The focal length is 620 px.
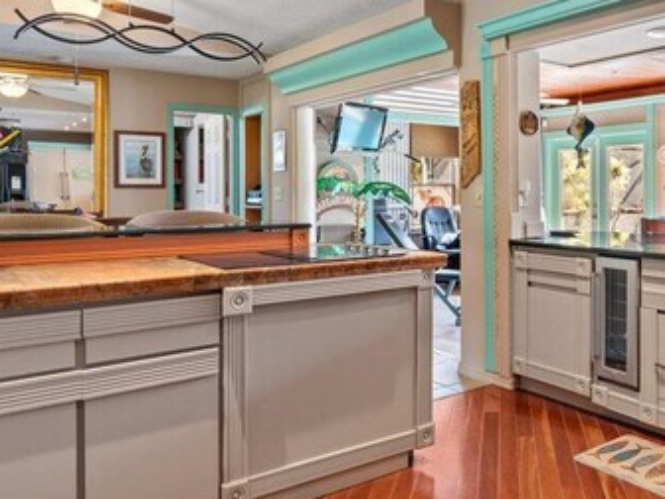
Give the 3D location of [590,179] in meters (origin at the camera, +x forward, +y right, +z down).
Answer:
(8.50, 3.77, -1.02)

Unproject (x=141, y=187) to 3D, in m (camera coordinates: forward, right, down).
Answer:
(7.27, -2.03, -0.71)

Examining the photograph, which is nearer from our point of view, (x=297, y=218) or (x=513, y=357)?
(x=513, y=357)

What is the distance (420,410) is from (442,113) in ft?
23.3

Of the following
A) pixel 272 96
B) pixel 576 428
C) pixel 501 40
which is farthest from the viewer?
pixel 272 96

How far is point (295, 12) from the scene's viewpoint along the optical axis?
204 inches

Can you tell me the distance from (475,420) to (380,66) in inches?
115

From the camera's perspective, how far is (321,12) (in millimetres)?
5063

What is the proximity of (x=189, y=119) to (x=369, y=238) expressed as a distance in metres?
2.70

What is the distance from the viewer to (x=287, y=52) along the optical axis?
6225mm

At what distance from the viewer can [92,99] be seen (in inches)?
277

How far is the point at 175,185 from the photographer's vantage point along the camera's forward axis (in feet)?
24.5

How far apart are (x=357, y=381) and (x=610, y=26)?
231cm

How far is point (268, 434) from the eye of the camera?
8.22 ft

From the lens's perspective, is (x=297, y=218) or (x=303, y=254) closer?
(x=303, y=254)

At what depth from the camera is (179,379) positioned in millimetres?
2329

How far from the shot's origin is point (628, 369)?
3032 millimetres

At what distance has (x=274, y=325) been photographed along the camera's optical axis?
8.13 ft

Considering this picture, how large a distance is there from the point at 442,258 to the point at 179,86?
541cm

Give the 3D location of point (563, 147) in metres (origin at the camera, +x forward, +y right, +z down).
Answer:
(8.88, 3.50, -1.55)

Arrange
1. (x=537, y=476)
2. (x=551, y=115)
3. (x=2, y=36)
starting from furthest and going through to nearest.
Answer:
(x=551, y=115)
(x=2, y=36)
(x=537, y=476)

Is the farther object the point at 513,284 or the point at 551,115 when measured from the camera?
the point at 551,115

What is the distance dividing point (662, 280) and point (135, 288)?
2345 millimetres
